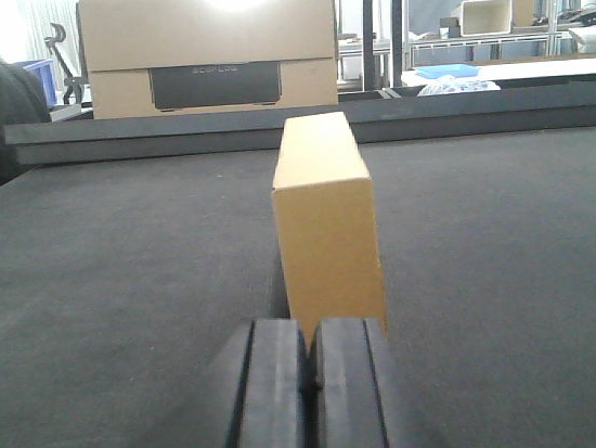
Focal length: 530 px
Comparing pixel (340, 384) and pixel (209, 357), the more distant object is pixel (209, 357).
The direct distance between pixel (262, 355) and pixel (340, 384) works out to 1.6 cm.
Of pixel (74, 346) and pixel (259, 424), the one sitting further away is pixel (74, 346).
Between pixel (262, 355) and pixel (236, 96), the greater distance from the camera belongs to pixel (236, 96).
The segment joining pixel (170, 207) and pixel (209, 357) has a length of 36.9 cm.
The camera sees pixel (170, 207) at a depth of 72.6 cm.
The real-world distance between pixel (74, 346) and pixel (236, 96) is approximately 66.3 cm.
